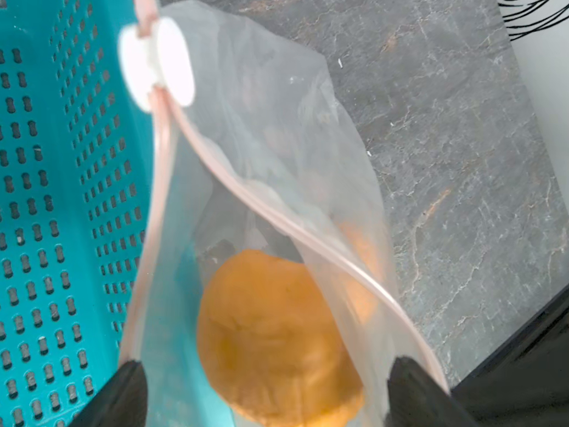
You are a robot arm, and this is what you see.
From the fingertips, the distance to the orange-brown potato @ (271, 344) comes to 3.0 centimeters.
